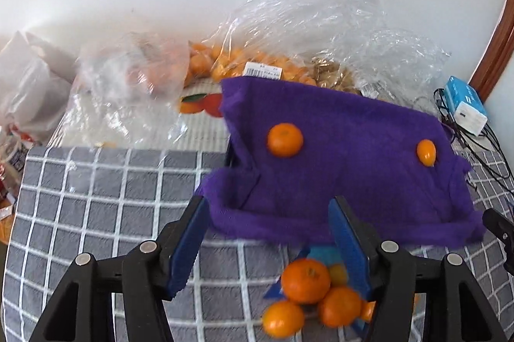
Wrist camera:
Should the camera pan right to bring the purple towel at (359, 149) to the centre of the shot?
(A) yes
(B) no
A
Would taping a card over the right half of the image leave the purple towel at (359, 149) mostly uncovered?
(A) no
(B) yes
A
